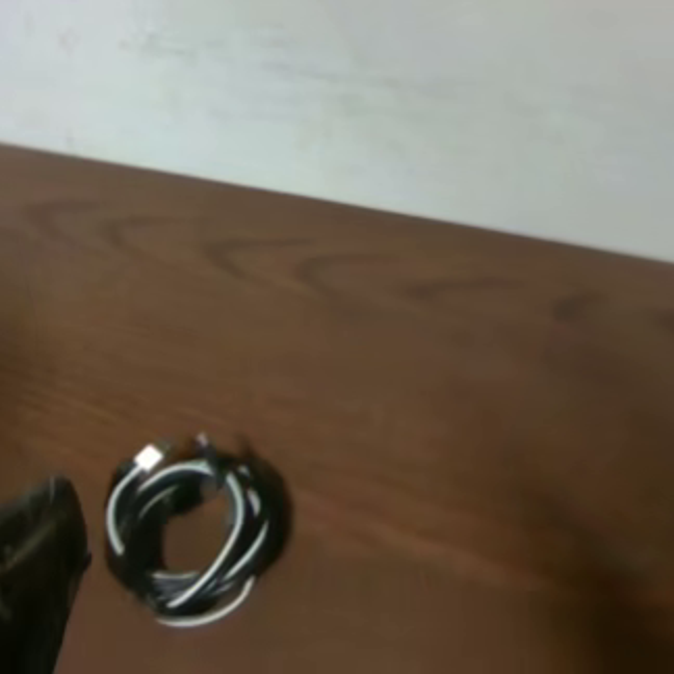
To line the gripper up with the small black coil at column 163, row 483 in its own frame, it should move 16.3 cm to the left and 22.3 cm down.
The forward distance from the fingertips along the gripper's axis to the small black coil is 27.7 cm.
